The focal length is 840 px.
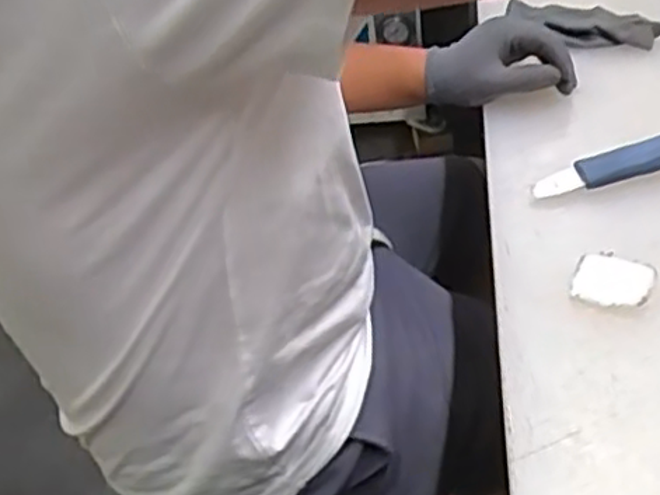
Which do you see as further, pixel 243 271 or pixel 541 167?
pixel 541 167

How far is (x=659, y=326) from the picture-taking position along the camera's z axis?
55.7 cm

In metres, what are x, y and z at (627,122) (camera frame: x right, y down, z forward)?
(0.256, -0.108, 0.697)

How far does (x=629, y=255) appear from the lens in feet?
1.977

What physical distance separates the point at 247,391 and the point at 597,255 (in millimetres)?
275

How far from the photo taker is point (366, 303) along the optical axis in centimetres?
73.0

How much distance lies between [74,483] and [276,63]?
3.959ft

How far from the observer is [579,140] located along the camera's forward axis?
27.52 inches

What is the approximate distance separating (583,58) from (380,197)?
0.279m

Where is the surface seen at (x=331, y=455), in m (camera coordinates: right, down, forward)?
(0.002, 0.168, 0.685)

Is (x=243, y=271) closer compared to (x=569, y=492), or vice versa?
(x=569, y=492)

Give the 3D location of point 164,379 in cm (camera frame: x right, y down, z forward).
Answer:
(-11.5, 9.2, 60.5)

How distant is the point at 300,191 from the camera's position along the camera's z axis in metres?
0.570

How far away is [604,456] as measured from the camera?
491mm

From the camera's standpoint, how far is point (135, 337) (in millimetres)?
581

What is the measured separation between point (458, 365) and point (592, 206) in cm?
18.3

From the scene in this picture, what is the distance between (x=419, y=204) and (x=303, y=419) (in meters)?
0.370

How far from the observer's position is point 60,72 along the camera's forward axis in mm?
451

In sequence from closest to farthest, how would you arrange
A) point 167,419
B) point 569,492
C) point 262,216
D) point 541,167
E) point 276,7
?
point 276,7
point 569,492
point 262,216
point 167,419
point 541,167

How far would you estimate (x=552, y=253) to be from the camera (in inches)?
24.36

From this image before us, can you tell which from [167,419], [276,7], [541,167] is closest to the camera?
[276,7]

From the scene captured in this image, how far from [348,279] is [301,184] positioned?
0.444 ft

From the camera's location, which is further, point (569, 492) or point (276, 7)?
point (569, 492)
